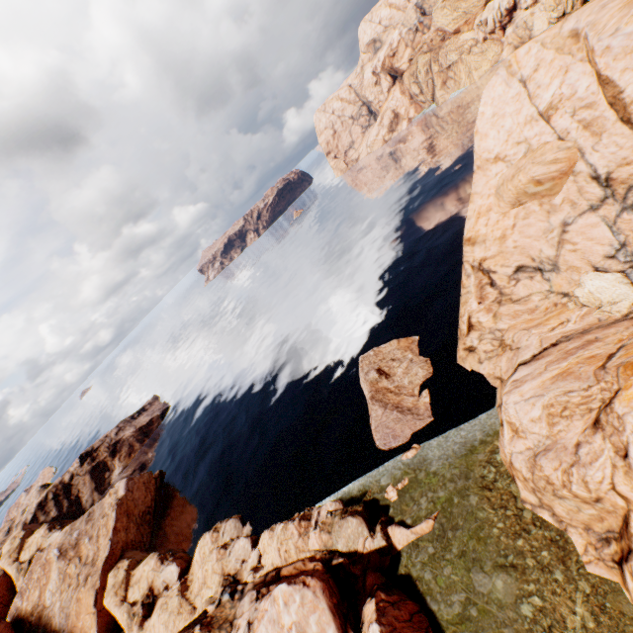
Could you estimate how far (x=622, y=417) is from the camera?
1342 cm

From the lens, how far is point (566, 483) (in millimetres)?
15344

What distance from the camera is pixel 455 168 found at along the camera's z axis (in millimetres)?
65812

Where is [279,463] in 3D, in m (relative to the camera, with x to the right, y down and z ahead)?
(-4.78, 18.94, 40.81)

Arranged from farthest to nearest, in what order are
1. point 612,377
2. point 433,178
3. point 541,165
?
point 433,178 → point 541,165 → point 612,377

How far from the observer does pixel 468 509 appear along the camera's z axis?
21.0 metres

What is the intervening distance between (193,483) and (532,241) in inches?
2242

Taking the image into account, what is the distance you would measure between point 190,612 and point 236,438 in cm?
2381

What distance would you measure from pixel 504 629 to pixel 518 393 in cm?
1218

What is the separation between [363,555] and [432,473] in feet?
26.1

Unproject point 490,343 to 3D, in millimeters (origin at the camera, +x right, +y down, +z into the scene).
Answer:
(15973, 2503, 29125)

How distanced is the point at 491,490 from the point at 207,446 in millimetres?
49499

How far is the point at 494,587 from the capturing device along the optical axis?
661 inches

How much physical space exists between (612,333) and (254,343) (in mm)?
66486

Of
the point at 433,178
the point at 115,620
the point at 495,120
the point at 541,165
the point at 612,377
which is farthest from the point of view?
the point at 433,178

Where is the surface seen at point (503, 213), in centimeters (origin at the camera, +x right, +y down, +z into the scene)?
(1616, -891, 2730)

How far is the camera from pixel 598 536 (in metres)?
14.8

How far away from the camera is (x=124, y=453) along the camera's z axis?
7981 cm

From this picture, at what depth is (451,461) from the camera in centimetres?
2509

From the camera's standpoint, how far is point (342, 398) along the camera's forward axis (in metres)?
41.0

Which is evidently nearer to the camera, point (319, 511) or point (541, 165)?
point (541, 165)

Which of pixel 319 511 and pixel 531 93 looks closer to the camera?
pixel 531 93

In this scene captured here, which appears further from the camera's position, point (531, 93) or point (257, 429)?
point (257, 429)
